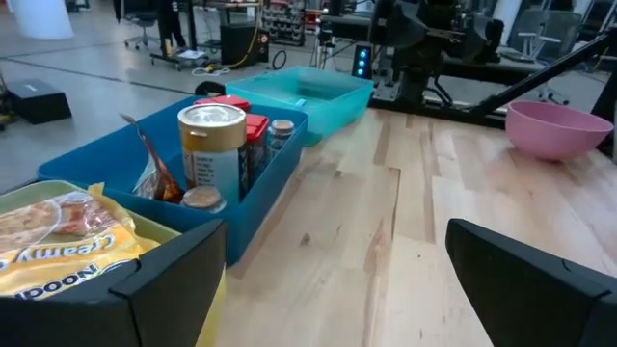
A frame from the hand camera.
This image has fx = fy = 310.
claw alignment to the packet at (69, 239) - Left by 148 mm; down by 38 mm
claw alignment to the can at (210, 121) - Left by 97 mm; up by 8 mm
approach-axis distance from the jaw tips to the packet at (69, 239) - 56 mm
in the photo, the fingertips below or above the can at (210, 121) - Below
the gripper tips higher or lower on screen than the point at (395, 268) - Higher
